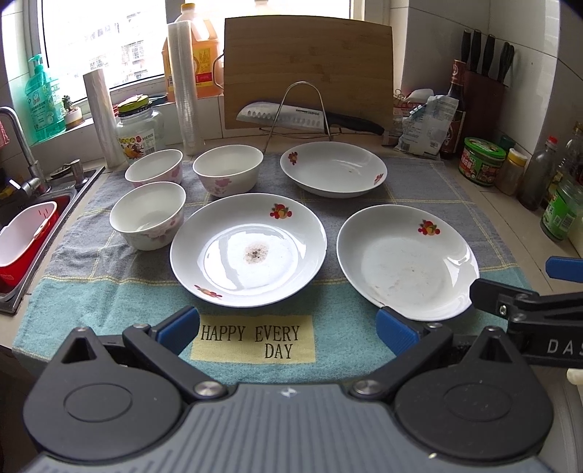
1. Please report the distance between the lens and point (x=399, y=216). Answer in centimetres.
34.9
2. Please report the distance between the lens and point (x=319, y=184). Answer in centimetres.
43.8
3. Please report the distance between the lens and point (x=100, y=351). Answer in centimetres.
6.7
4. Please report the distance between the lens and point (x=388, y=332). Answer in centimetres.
12.1
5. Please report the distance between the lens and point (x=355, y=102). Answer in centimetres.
49.1
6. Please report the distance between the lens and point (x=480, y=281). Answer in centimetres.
12.8
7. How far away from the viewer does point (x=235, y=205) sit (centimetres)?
36.3
